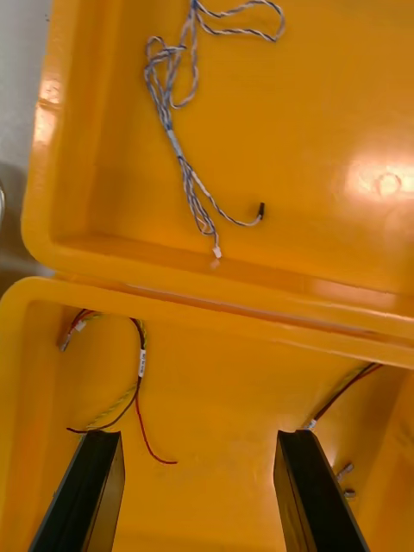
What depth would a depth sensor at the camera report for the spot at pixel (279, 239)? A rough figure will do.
Approx. 0.27 m.

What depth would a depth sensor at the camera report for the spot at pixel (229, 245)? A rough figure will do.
Approx. 0.27 m.

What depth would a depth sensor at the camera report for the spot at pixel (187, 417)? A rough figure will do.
Approx. 0.30 m.

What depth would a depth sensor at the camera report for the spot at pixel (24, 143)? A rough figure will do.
Approx. 0.25 m.

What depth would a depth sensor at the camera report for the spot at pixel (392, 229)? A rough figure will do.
Approx. 0.27 m.

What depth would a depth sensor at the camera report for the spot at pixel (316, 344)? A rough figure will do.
Approx. 0.22 m.

